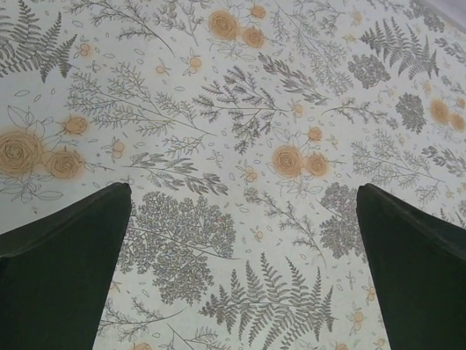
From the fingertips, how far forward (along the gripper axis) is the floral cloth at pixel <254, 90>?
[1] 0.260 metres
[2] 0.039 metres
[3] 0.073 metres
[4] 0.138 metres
[1]

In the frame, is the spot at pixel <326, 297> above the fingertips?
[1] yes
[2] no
[2]

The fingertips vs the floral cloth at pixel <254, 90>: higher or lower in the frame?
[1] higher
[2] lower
[2]

